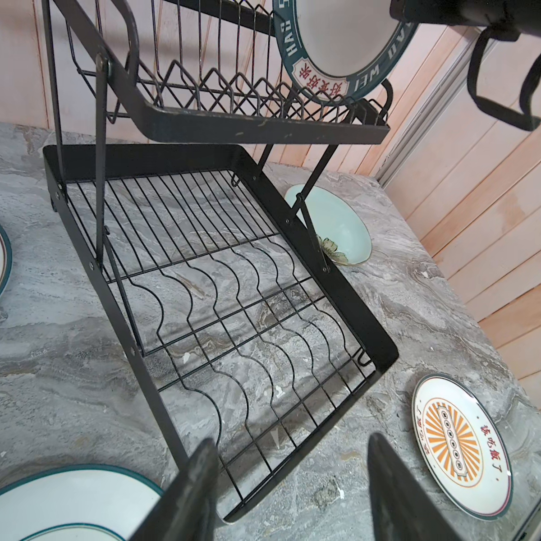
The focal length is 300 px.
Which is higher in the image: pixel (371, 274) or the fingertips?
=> pixel (371, 274)
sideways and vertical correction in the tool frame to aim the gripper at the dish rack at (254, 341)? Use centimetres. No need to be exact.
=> left 5 centimeters; down 16 centimeters
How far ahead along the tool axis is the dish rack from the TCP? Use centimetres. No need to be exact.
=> 26 centimeters
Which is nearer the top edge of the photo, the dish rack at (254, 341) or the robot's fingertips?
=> the dish rack at (254, 341)
